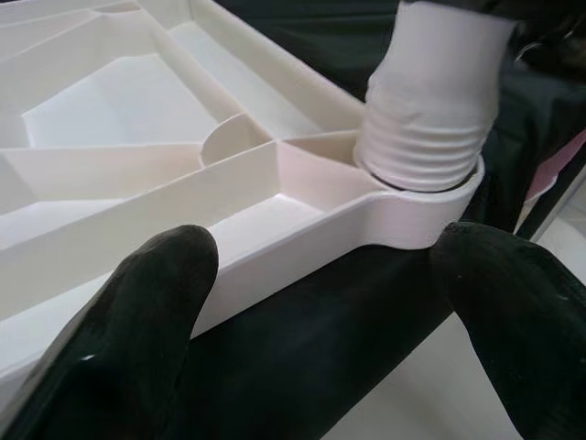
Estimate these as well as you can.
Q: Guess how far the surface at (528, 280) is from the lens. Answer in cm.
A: 6.8 centimetres
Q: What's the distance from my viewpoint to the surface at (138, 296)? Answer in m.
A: 0.066 metres
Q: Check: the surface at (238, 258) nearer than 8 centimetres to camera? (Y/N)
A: N
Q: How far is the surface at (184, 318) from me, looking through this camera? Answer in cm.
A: 7.6 centimetres
